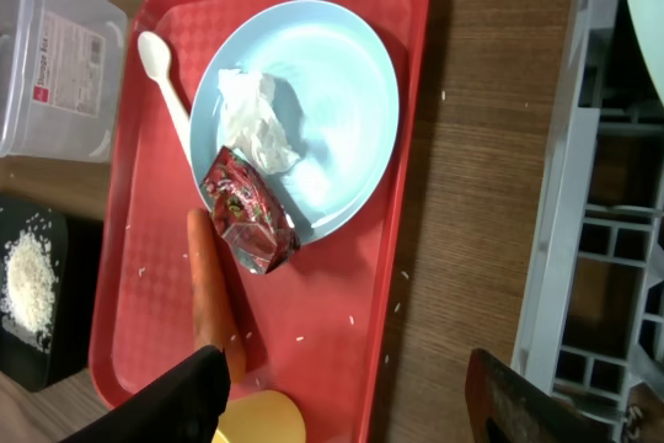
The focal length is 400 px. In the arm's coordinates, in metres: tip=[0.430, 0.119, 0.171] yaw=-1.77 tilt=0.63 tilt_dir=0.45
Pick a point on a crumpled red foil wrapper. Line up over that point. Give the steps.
Crumpled red foil wrapper: at (246, 214)
Spot straight below the gripper: (455, 291)
Offset right in the image ≈ -0.148 m
Offset up in the image ≈ 0.052 m
Image right, in the arm's axes = (cos(yaw), sin(yaw)) = (cos(-1.77), sin(-1.77)) = (-0.198, -0.980)
Image up, in the arm's axes = (-sin(yaw), cos(yaw)) = (0.980, -0.198)
Move = offset right × image right + offset up × image up = -0.148 × (-0.198, -0.980) + 0.052 × (0.980, -0.198) = (0.080, 0.135) m
Target = tip + move = (0.430, 0.119) + (0.080, 0.135) = (0.510, 0.254) m
Length of the move = √(0.080² + 0.135²) = 0.157 m
Lined up already (within 0.02 m)? 0.157 ≥ 0.02, so no
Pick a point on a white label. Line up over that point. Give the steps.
White label: at (78, 59)
Spot straight below the gripper: (455, 291)
Offset right in the image ≈ -0.331 m
Offset up in the image ≈ 0.198 m
Image right, in the arm's axes = (cos(yaw), sin(yaw)) = (cos(-1.77), sin(-1.77)) = (-0.198, -0.980)
Image up, in the arm's axes = (-sin(yaw), cos(yaw)) = (0.980, -0.198)
Move = offset right × image right + offset up × image up = -0.331 × (-0.198, -0.980) + 0.198 × (0.980, -0.198) = (0.260, 0.285) m
Target = tip + move = (0.430, 0.119) + (0.260, 0.285) = (0.690, 0.404) m
Length of the move = √(0.260² + 0.285²) = 0.386 m
Lined up already (within 0.02 m)? 0.386 ≥ 0.02, so no
